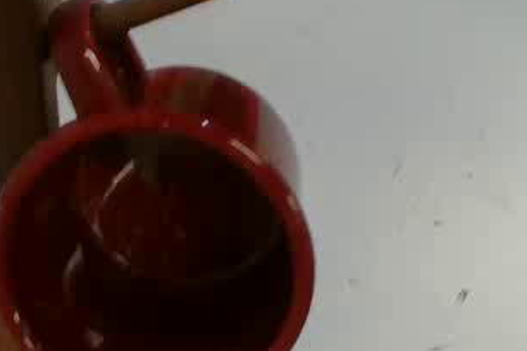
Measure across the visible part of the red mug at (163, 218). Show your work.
Actual span ~ 9.1 cm
Edges: (10, 174), (313, 261)
Span in the image = sqrt((313 - 10)**2 + (261 - 174)**2) = 315 px
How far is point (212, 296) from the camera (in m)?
0.384
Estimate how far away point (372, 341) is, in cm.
56.9
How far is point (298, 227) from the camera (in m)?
0.295
